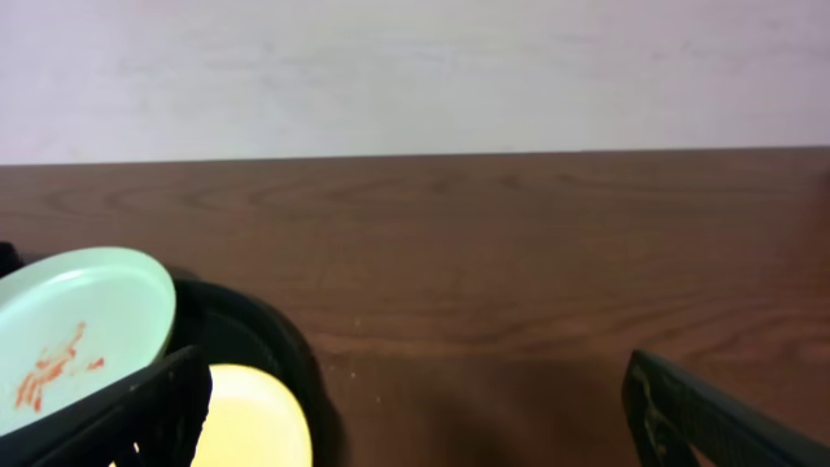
How far in front of the tool tip does the back plate at pixel (78, 330) sit along the gripper's pointing direction, ignoring sideways offset (cm)? Answer: 20.8
Please say whether the yellow plate at pixel (253, 415) lies to the right of the robot's hand. Answer yes or no. Answer: No.
What vertical correction in the tool frame aligns the tool tip with the yellow plate at pixel (253, 415) (cm)? Positive means down. Answer: 15.6
